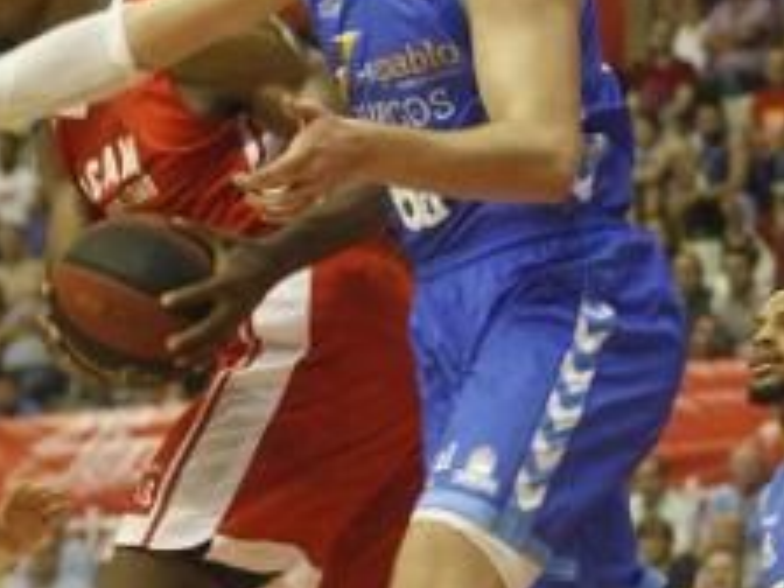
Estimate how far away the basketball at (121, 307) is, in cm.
633.6
